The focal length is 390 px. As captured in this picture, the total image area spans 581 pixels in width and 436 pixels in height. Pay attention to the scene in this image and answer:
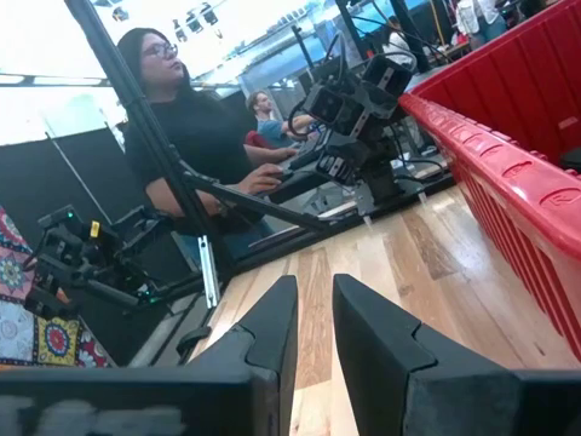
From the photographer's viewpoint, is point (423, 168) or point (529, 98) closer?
point (529, 98)

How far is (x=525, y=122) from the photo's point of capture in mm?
538

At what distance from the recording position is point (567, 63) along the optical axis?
20.10 inches

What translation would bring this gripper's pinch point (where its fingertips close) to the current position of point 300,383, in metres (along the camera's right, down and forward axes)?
(0.003, 0.158, 0.311)

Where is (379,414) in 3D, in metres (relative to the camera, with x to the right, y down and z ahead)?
(0.016, 0.036, 0.071)

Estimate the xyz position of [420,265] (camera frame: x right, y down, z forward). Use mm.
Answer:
(172, 63, 524)

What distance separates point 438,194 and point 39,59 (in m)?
3.789

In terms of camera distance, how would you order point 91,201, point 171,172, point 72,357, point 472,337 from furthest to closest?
point 91,201 > point 72,357 > point 171,172 > point 472,337

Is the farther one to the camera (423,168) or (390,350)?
(423,168)

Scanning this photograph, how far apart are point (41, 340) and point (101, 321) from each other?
0.440m

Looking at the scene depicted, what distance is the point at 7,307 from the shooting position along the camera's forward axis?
7.043 feet

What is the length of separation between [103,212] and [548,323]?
310.3 cm

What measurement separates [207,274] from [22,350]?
79.58 inches

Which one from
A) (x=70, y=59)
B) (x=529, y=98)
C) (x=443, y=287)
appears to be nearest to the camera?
(x=443, y=287)

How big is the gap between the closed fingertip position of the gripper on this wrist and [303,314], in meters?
0.456

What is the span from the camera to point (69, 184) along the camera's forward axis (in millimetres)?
2765

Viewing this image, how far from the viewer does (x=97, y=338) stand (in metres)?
2.581

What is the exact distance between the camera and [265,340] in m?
0.066

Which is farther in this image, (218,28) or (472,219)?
(218,28)

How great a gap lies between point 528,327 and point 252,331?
0.354m

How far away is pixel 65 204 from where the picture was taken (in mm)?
2671

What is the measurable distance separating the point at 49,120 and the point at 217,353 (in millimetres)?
3581

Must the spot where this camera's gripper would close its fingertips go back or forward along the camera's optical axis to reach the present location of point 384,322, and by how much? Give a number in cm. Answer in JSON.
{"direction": "back", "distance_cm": 3.4}

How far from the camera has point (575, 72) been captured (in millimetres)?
512

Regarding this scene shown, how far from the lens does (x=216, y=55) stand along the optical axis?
4.651 m

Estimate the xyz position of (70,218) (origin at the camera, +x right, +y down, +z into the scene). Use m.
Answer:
(-0.465, 0.001, 0.814)

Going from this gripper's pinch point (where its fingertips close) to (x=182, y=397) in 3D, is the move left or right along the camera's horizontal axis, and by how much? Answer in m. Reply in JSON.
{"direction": "left", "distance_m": 0.017}
